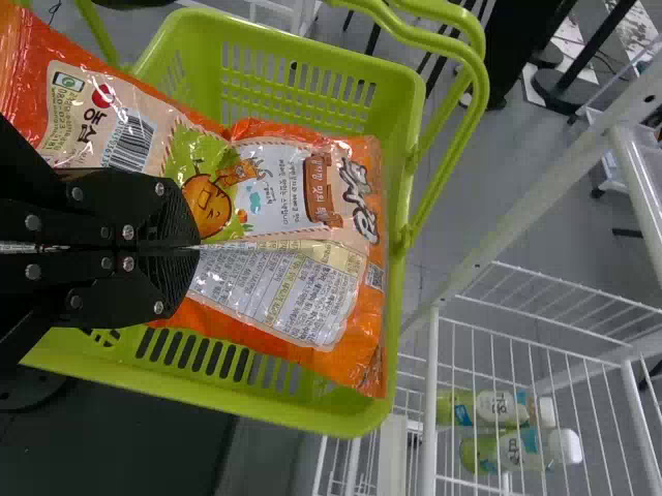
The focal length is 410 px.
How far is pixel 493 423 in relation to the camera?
0.55 metres

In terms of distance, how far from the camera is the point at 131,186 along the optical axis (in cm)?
13.2

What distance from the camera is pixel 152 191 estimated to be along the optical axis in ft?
0.46

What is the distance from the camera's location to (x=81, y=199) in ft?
0.38

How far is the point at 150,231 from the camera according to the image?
143 mm

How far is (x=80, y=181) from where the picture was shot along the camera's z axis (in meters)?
0.11

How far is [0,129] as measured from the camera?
0.300 feet

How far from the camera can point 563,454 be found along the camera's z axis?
0.47 metres

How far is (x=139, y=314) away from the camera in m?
0.14
